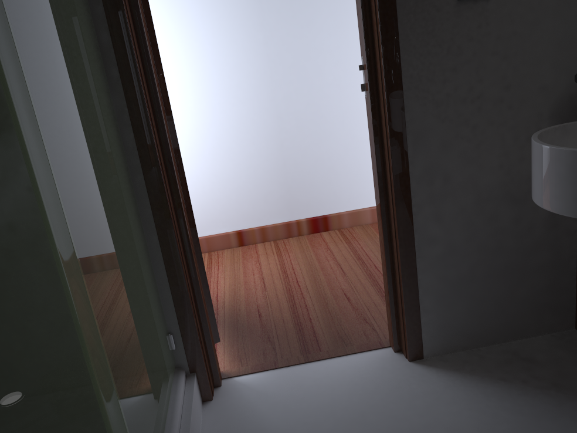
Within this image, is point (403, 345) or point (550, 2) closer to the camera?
point (550, 2)

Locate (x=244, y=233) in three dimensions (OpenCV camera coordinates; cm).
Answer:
(-29, 11, 339)

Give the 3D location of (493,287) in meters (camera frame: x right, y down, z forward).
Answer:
(0.76, 0.26, 1.93)

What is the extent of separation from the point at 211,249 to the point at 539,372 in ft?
6.98

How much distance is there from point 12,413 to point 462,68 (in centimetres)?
155

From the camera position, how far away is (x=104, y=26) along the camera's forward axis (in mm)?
1520

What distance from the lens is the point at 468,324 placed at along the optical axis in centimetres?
196

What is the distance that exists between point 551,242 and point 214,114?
2032 mm

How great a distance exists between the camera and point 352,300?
2.50 meters

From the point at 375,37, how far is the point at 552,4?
57 centimetres

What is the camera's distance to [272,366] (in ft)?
6.77

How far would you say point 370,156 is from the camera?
3369 mm

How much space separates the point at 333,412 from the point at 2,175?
1.31m

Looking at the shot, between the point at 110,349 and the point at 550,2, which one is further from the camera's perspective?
the point at 550,2

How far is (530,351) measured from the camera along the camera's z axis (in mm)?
1927

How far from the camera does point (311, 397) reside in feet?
6.10

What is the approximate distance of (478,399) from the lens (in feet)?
5.66

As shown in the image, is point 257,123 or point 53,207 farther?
point 257,123

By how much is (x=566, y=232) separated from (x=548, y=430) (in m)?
0.71

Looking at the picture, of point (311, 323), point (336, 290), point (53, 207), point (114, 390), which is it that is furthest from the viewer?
point (336, 290)

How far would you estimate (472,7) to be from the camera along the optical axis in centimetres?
163

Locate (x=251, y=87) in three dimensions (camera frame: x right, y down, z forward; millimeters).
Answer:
(-226, -786, 3156)

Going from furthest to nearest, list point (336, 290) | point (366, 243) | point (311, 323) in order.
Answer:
point (366, 243) > point (336, 290) > point (311, 323)
